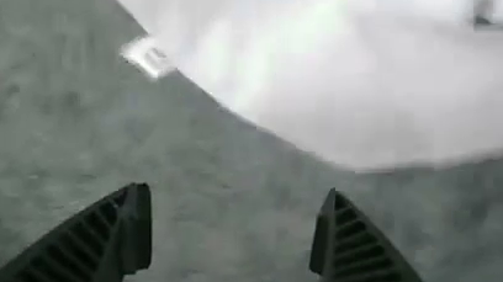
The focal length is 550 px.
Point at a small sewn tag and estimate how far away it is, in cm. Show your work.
Pixel: (141, 53)
Edges: (133, 40), (160, 77)
Size in the image = √((160 − 133)² + (77 − 40)²) = 46 px
Real size ≈ 1.5 cm
Depth = focal length × real size / size in the image = 550 × 1.5 / 46 = 17.9 cm
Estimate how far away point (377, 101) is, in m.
0.172
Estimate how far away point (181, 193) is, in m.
0.204
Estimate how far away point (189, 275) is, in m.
0.226
